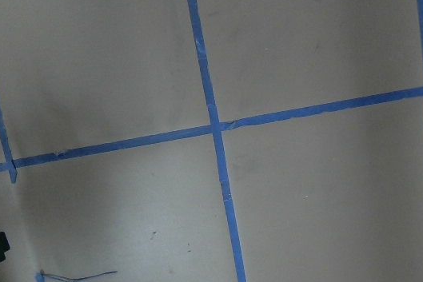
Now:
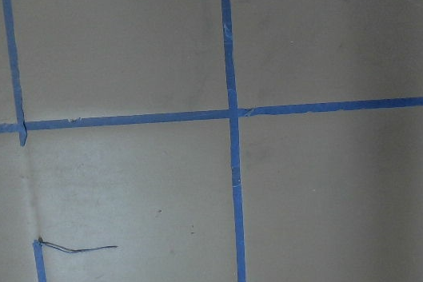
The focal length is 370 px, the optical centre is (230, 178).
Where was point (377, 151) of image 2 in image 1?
[368, 150]
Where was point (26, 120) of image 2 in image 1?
[14, 158]
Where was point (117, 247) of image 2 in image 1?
[116, 272]
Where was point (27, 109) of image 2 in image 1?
[13, 147]
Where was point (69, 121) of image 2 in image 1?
[56, 154]
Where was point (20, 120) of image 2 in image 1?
[8, 158]
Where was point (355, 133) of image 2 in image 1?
[342, 134]
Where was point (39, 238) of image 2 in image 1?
[41, 271]
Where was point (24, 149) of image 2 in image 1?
[15, 186]
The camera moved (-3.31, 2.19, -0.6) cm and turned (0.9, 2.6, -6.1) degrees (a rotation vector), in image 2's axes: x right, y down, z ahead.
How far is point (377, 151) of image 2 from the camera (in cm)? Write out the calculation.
In image 1: (368, 150)
Lens distortion: small
Without the rotation = (368, 150) rotated by (-0.9, -2.6, 6.1) degrees = (351, 170)
Parallax in x = 351 - 377 = -26 px
Pixels from centre = 351 - 230 = 121 px
Depth = (focal length · move right - pixels from centre · move ahead) / parallax = (370 · (-3.31) - 121 · (-0.6)) / (-26) = (-1224.7 - (-72.6)) / (-26) = -1152.1 / (-26) = 44.3 cm
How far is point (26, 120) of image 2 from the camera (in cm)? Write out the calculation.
In image 1: (14, 158)
Lens distortion: small
Without the rotation = (14, 158) rotated by (-0.9, -2.6, 6.1) degrees = (-6, 139)
Parallax in x = -6 - 26 = -32 px
Pixels from centre = -6 - 230 = -236 px
Depth = (focal length · move right - pixels from centre · move ahead) / parallax = (370 · (-3.31) - (-236) · (-0.6)) / (-32) = (-1224.7 - 141.6) / (-32) = -1366.3 / (-32) = 42.7 cm
